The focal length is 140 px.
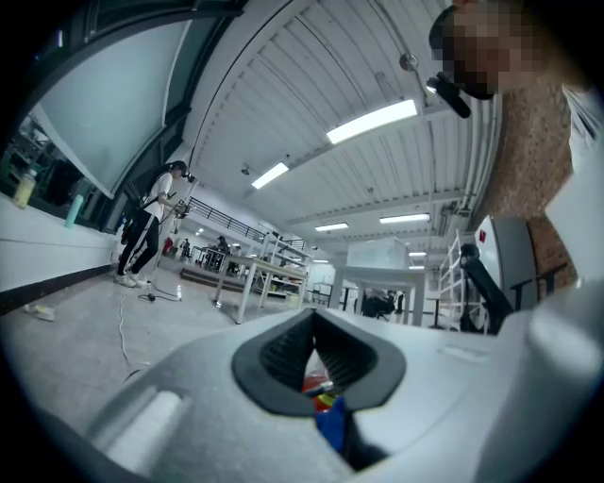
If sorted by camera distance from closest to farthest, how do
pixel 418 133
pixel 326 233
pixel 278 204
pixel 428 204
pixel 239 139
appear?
pixel 418 133 → pixel 239 139 → pixel 428 204 → pixel 278 204 → pixel 326 233

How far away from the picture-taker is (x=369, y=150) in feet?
6.632

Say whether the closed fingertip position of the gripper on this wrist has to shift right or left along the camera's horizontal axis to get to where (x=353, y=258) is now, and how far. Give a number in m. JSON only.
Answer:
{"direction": "right", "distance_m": 0.369}

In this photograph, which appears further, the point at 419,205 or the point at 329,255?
the point at 329,255

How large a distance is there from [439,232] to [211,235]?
7.730 meters

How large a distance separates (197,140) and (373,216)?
14.981ft

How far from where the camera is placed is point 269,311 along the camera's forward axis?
2.183m

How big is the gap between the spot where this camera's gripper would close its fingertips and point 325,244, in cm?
492.7

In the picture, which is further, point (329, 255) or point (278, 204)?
point (329, 255)

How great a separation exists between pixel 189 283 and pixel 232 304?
1099 mm

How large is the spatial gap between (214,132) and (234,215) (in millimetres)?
3271

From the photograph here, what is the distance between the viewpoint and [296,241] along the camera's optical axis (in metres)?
5.271

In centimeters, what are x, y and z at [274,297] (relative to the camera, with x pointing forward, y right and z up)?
(392.7, -96.6, -169.0)

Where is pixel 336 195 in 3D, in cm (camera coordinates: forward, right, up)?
(334.7, 70.9, 107.8)

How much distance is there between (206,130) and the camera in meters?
1.979

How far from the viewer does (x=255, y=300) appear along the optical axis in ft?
9.195

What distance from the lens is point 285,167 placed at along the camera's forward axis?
2.334 m

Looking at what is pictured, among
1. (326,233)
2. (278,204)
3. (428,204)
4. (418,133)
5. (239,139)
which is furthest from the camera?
(326,233)

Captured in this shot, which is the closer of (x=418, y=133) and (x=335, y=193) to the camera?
(x=418, y=133)

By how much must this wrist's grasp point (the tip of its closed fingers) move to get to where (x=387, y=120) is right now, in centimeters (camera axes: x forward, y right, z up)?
(112.8, 92.6, 145.4)

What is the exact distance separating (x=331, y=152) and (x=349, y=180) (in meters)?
0.886

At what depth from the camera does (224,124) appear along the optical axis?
1918 millimetres

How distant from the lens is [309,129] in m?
1.910

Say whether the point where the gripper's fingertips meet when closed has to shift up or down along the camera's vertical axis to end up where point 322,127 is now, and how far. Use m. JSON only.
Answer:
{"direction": "up", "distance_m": 1.767}

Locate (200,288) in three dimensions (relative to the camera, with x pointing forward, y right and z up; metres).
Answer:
(2.198, -1.971, -0.895)

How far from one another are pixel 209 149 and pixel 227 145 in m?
0.576

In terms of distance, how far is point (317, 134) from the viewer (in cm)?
196.6
